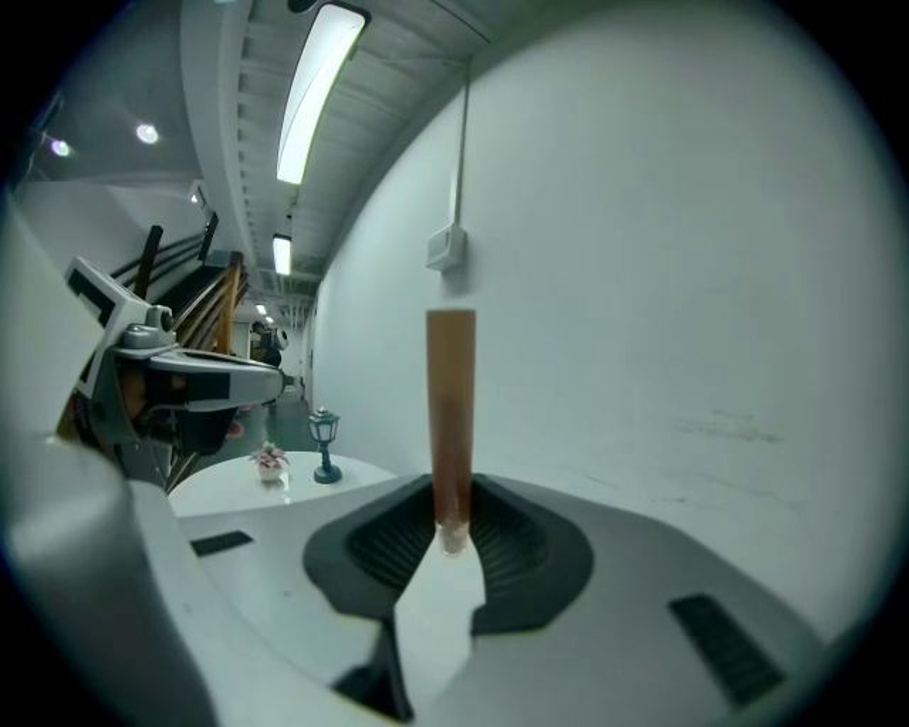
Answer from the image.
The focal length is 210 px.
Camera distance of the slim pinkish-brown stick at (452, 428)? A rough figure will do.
The slim pinkish-brown stick at (452, 428) sits about 8 centimetres away.

